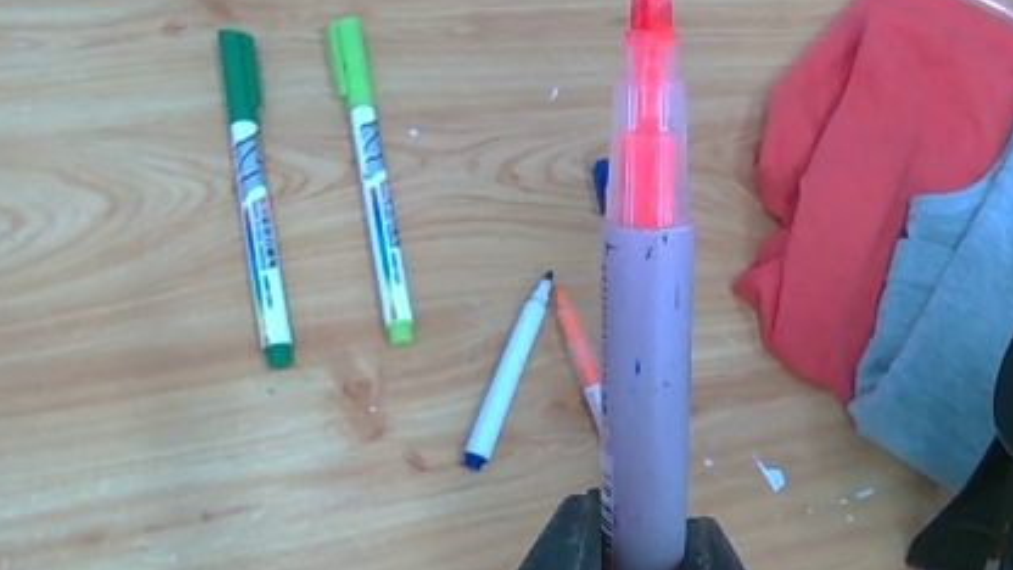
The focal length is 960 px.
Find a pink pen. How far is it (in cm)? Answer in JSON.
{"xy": [648, 237], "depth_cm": 10.5}
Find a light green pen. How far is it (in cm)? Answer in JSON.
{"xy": [347, 37], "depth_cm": 38.7}
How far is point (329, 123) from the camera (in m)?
0.39
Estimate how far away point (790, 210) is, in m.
0.41
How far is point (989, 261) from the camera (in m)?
0.40
